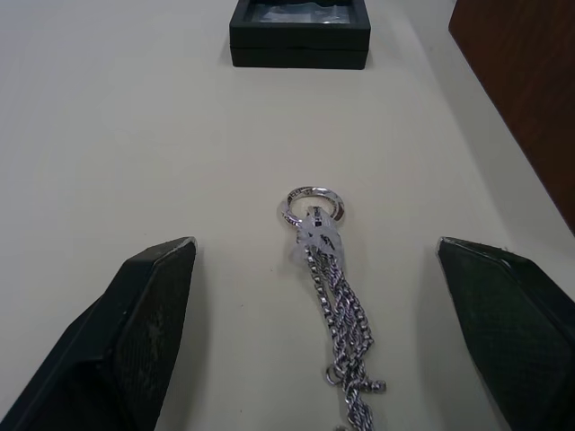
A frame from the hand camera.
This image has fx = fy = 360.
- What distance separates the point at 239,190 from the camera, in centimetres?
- Around 12.6 cm.
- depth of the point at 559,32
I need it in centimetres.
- Around 11.8 cm.
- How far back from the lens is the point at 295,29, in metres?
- Around 0.172 m.
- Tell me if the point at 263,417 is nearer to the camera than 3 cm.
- No.
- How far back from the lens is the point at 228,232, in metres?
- Around 0.115 m.
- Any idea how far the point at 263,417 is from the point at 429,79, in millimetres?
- Around 167 mm.
